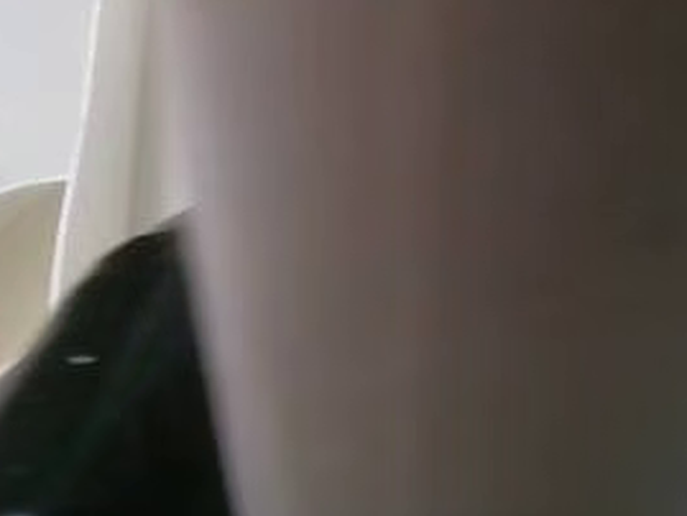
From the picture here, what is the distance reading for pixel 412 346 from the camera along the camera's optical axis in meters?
0.062

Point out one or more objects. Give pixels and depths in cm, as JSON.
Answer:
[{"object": "held leg", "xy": [555, 106], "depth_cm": 5.1}]

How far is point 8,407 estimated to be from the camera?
6.7 cm

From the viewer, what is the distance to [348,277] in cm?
6.3

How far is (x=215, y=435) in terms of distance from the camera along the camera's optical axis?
0.069 m

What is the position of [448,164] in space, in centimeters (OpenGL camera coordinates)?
(0.6, 0.5, -5.5)

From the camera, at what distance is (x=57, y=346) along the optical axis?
2.74 inches

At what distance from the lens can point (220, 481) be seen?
0.224 feet

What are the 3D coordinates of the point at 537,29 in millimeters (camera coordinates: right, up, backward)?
(9, 11, -49)

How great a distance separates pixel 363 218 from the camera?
2.38 inches

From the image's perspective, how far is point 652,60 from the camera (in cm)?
4.8
